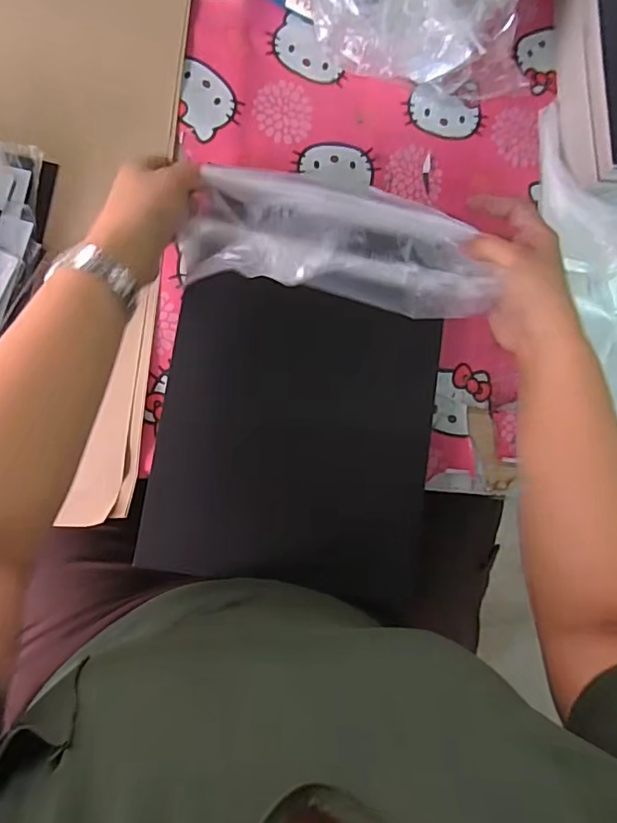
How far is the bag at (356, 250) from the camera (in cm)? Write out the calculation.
Opposite edges: (182, 232), (495, 277)
Physical size ≈ 24.8 cm
Size in the image = √((495 − 182)² + (277 − 232)²) = 316 px
Focal length ≈ 510 px
Depth = focal length × physical size ÷ size in the image = 510 × 24.8 ÷ 316 = 40.0 cm
